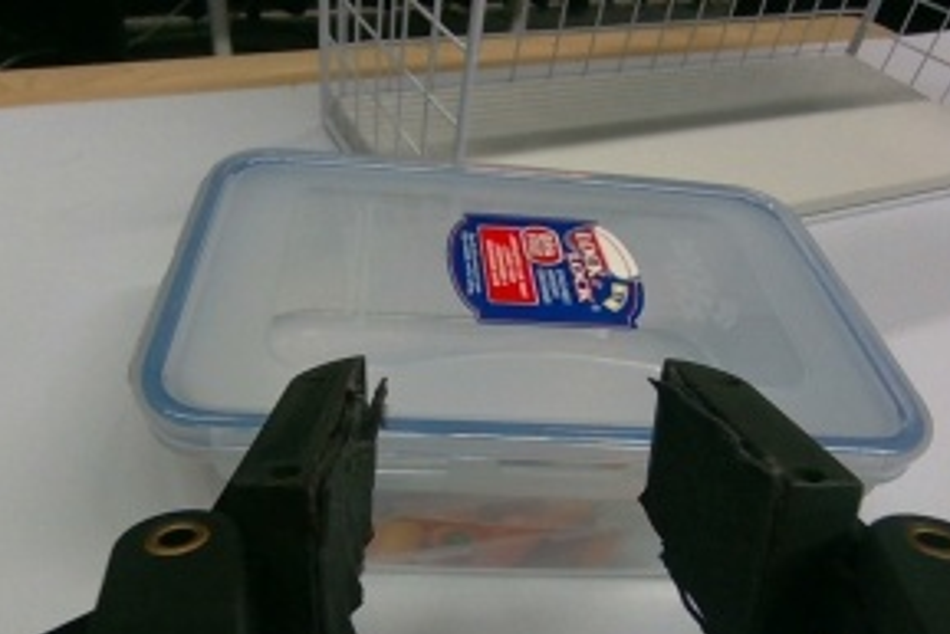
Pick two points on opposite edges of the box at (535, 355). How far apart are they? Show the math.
Actual span ≈ 12.6 cm
Edges: (518, 567), (550, 174)
Span in pixels = √((550 − 518)² + (567 − 174)²) = 394 px
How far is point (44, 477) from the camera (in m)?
0.221
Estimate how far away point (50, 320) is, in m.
0.268
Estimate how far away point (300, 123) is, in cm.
38.9
